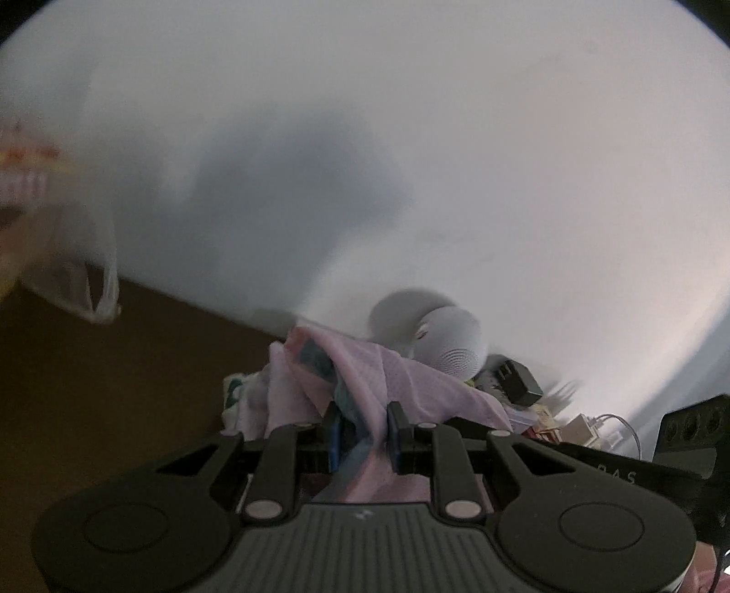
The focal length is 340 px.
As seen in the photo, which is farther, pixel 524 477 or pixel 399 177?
pixel 399 177

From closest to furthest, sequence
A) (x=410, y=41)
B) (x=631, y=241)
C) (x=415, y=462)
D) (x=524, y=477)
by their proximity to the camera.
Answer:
(x=524, y=477) → (x=415, y=462) → (x=410, y=41) → (x=631, y=241)

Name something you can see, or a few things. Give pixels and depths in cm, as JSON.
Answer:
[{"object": "pink garment", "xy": [410, 387], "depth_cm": 16.8}, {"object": "brown table", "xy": [113, 387], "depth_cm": 19.2}]

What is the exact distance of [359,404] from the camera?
13.2cm

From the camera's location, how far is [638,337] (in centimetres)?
46.8

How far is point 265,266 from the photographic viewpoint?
303mm

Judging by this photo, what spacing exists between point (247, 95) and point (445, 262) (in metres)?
0.243

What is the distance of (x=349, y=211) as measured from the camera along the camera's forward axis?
0.933 ft

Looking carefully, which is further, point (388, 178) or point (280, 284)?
point (280, 284)

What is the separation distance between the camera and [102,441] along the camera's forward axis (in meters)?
0.161

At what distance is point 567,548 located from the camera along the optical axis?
0.137ft

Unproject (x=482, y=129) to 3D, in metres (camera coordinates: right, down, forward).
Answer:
(0.104, -0.178, 0.250)

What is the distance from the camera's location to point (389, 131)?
245 mm

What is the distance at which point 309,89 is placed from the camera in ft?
0.700

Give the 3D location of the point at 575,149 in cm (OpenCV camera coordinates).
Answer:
(21.8, -18.7, 26.5)

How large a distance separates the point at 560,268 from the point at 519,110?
195 mm

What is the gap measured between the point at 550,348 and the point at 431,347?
0.227 metres

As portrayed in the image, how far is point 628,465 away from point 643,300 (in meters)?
0.415
